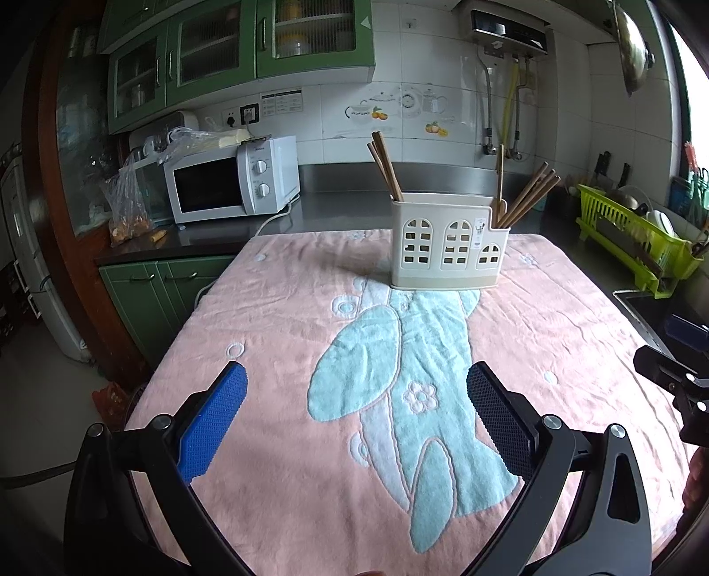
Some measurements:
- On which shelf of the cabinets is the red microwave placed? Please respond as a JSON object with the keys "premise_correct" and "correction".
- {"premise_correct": false, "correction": "The microwave is white, and it stands on the counter rather than on a cabinet shelf."}
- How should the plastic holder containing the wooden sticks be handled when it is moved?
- It should be gripped firmly and kept upright so that the sticks do not fall out.
- What distance is pixel (x=132, y=390) from the camera at?
- 91.3 cm
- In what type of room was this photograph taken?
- A kitchen.
- How far back from pixel (x=541, y=255) is pixel (x=544, y=229) along the optical axis?
- 21.2 cm
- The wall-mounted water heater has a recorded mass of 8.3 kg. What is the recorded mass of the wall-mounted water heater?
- 8.3 kg.
- Estimate the real-world distance between pixel (x=406, y=178) and the pink towel located at (x=274, y=318).
- 92.1 cm
- Is pixel (x=203, y=130) farther from the camera than the pink towel located at (x=274, y=318), or is it the other way around?
- Pixel (x=203, y=130)
